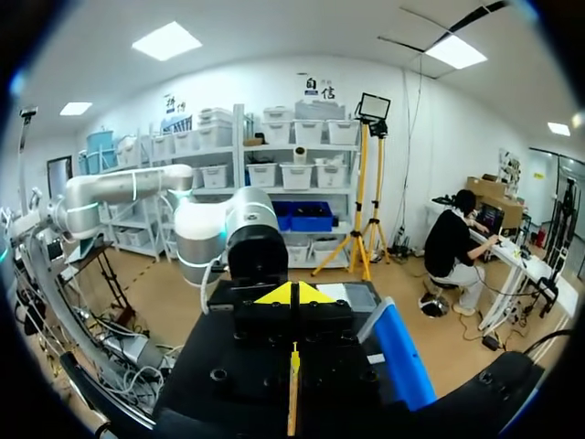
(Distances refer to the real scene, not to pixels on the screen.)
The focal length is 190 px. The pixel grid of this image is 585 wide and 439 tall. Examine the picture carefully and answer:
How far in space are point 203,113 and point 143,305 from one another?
207.4 centimetres

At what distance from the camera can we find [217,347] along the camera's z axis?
1.504 ft

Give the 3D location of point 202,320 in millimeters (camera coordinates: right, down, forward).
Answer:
(-340, 386, 560)

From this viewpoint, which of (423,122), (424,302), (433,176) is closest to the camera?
(424,302)

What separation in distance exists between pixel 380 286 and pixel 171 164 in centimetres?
305.3

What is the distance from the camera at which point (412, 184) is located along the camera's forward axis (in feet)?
7.405

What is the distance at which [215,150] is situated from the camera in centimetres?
173.5

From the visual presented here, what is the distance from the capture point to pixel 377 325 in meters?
0.324

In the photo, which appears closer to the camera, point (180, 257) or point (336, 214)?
point (180, 257)

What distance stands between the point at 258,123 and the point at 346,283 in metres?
2.087

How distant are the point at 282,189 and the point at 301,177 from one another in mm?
228

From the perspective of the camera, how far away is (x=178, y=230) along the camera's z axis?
30.7cm

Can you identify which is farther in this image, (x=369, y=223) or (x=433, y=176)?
(x=433, y=176)

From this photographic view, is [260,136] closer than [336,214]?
Yes

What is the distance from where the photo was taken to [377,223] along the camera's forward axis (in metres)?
1.956

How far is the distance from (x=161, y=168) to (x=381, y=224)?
2.518 meters

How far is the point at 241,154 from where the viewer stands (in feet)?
5.694

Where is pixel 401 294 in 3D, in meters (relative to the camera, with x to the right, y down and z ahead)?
(1.100, 0.837, 1.676)

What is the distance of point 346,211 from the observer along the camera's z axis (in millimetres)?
2374

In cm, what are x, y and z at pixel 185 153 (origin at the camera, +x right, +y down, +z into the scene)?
(-119.9, -65.3, 175.7)

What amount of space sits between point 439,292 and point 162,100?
428.0cm

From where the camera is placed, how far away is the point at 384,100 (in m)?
1.310

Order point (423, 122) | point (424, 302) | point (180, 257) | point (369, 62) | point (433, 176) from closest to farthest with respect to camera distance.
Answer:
point (180, 257) < point (424, 302) < point (369, 62) < point (423, 122) < point (433, 176)
